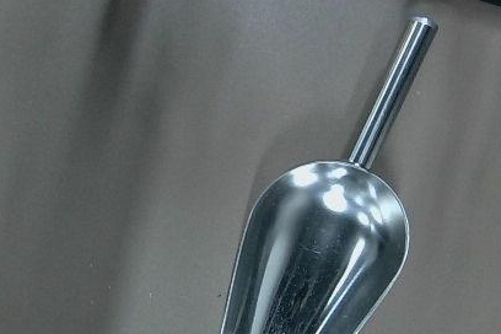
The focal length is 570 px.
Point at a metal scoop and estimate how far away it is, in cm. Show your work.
Position in the image: (324, 240)
Edges: (301, 165), (408, 242)
Span in pixels = sqrt((408 - 301)^2 + (242 - 165)^2) = 132 px
Physical span ≈ 7.8 cm
Depth = focal length * physical span / span in pixels = 570 * 7.8 / 132 = 33.7 cm
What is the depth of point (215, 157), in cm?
37.7
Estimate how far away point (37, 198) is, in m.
0.37
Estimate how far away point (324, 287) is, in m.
0.35
